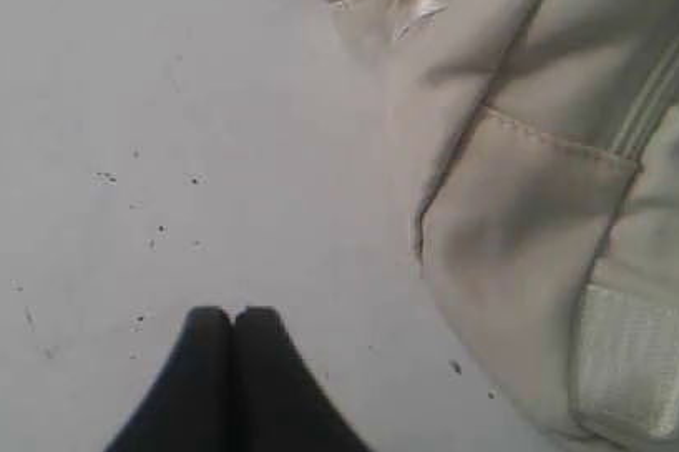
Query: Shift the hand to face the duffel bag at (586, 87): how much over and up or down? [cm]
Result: 9.2 to the right; 1.3 up
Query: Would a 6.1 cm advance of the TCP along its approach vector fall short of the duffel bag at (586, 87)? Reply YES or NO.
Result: YES.
